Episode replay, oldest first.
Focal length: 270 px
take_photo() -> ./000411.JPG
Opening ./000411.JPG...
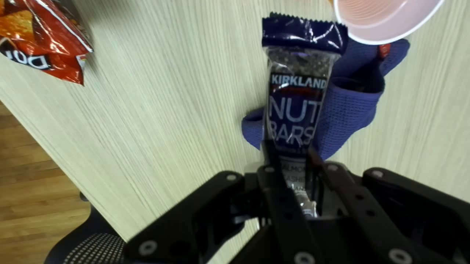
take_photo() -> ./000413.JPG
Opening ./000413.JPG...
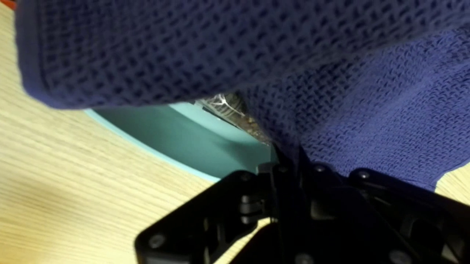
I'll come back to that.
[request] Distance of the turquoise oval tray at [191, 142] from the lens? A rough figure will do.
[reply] 7 inches.
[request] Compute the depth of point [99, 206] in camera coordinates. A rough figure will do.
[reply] 8 inches.
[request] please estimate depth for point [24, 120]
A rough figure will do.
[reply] 7 inches.
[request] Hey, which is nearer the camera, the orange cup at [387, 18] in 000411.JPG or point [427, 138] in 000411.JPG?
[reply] The orange cup at [387, 18] in 000411.JPG.
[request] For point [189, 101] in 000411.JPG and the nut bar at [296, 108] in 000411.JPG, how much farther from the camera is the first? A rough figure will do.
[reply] 10 inches.
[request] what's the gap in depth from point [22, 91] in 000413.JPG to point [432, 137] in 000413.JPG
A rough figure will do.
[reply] 2 inches.
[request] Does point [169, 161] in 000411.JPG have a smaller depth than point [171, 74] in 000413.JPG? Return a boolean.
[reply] False
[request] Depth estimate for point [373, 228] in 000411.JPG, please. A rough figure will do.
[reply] 3 inches.
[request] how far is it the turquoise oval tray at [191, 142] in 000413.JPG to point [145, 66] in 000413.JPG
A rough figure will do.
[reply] 4 inches.
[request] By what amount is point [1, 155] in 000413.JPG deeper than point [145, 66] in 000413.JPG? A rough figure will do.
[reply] 3 inches.
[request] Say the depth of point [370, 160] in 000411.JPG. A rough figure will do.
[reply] 19 inches.
